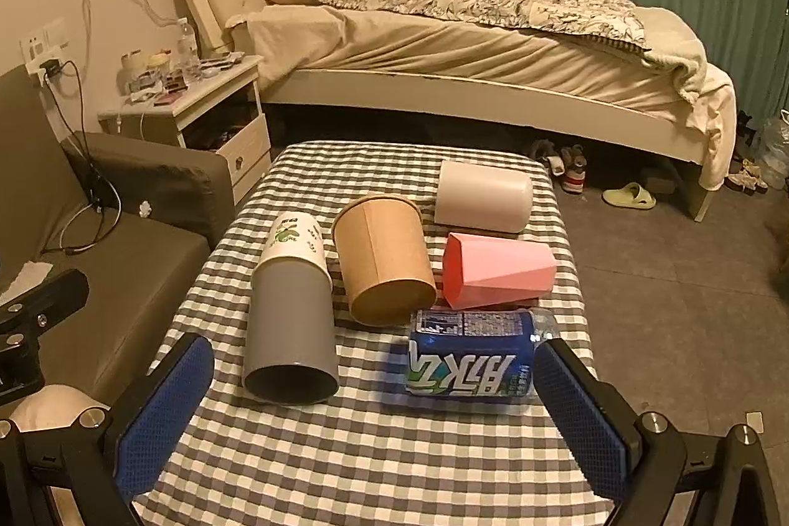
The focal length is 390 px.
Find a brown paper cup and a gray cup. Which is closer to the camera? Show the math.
Brown paper cup: pixel (380, 243), depth ≈ 30.7 cm
Gray cup: pixel (289, 349), depth ≈ 24.4 cm
Depths: 24.4 < 30.7
Answer: gray cup
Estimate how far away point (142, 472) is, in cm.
6.0
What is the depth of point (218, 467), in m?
0.231
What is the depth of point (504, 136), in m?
1.490
